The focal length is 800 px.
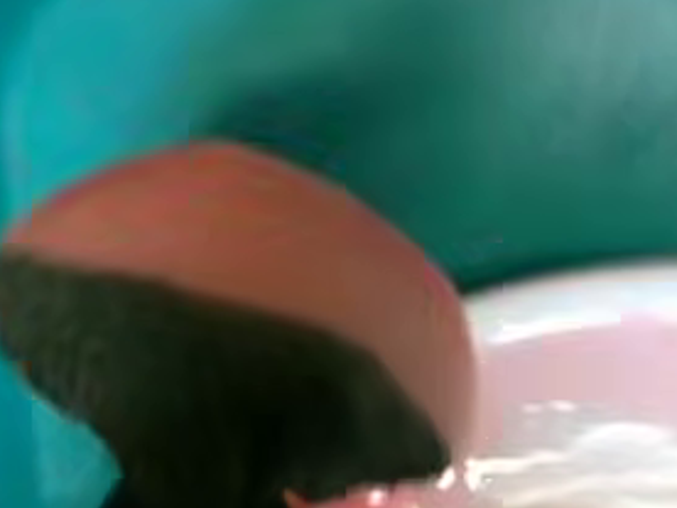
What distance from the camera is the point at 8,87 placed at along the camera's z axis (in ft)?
0.49

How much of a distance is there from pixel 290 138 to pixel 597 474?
0.252ft

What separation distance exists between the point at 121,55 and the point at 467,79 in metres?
0.06

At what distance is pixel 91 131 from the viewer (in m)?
0.15

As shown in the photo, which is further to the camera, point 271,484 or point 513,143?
point 513,143

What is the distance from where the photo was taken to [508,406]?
14.1 centimetres

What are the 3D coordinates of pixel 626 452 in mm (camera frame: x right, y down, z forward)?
(46, 32, 141)

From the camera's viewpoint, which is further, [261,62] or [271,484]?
[261,62]

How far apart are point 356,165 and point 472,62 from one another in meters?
0.03

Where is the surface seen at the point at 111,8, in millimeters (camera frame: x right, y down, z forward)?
(-43, -47, 146)

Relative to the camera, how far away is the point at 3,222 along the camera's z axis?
15.5cm

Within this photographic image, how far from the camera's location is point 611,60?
0.451 feet

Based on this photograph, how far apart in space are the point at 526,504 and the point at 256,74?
8.9cm

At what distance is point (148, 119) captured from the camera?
150mm

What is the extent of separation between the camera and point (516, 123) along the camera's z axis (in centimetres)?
14.2

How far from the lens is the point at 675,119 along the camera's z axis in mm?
138

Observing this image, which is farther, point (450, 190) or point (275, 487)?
point (450, 190)
